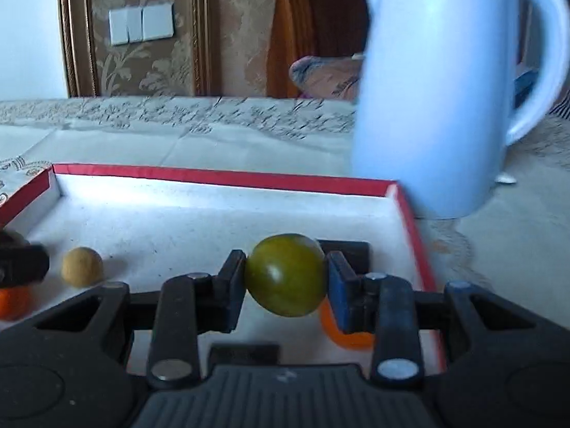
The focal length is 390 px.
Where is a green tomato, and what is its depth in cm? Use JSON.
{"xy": [284, 268], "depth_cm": 12.6}
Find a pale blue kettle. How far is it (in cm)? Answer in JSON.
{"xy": [436, 121], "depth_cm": 29.6}
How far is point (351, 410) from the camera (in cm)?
4.7
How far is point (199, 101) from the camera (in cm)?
59.0
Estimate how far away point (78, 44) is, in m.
0.819
